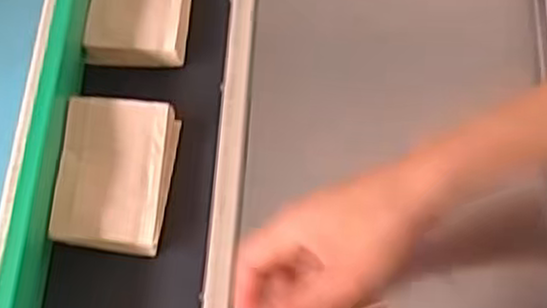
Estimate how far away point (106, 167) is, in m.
0.497
